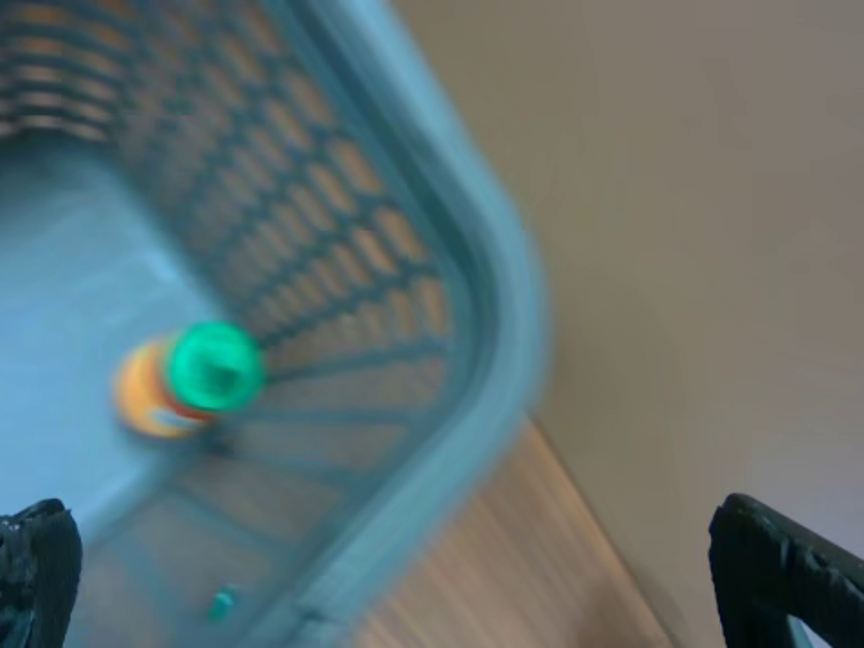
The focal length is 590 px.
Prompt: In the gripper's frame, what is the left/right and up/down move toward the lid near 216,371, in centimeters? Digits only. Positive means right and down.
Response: -10.1, 8.6

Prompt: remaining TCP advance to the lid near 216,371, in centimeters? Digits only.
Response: 19.7

